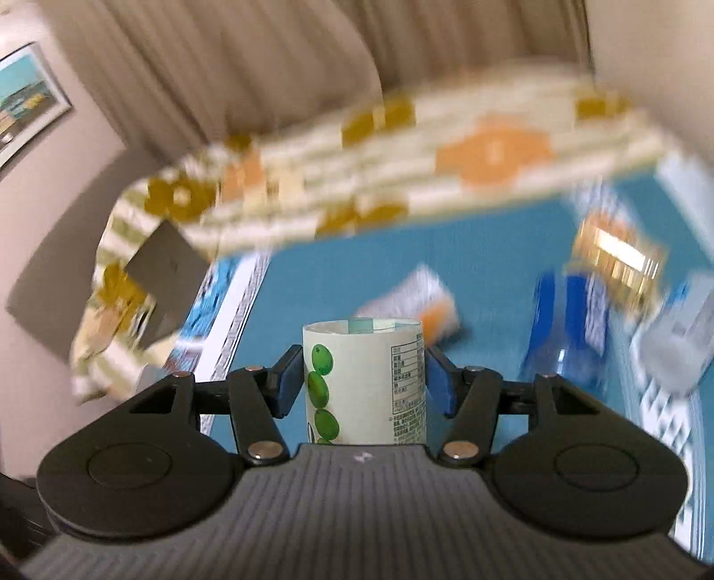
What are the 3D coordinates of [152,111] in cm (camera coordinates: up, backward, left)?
(83.8, -131.3, 107.8)

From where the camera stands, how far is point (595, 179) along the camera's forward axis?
526 millimetres

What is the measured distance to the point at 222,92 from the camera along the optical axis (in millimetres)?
1296

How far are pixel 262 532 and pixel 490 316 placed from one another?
275 millimetres

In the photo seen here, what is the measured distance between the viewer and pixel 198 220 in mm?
1150

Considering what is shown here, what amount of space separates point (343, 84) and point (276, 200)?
0.629 m

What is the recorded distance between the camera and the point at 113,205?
1229mm

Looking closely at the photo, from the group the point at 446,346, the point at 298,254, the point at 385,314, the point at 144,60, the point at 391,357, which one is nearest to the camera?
the point at 391,357

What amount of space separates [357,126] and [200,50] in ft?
2.878

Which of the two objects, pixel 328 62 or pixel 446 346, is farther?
pixel 328 62

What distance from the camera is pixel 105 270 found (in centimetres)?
96.3

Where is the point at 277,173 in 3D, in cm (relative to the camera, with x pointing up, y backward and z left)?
(35.4, -110.9, 29.5)

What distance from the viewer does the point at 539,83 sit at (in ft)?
2.783

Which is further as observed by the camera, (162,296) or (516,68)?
(516,68)

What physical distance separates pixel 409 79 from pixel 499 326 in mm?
1295

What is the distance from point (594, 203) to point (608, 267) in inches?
5.75

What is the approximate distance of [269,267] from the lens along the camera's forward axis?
0.455 meters

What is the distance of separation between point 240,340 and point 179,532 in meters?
0.377

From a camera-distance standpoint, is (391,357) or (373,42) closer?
(391,357)

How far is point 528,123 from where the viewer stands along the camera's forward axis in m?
0.732

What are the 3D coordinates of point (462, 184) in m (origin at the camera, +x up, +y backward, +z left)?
(0.196, -0.692, -0.222)

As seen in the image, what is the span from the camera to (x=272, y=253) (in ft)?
1.562

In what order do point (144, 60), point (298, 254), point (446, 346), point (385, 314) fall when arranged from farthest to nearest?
point (144, 60) > point (298, 254) > point (446, 346) > point (385, 314)
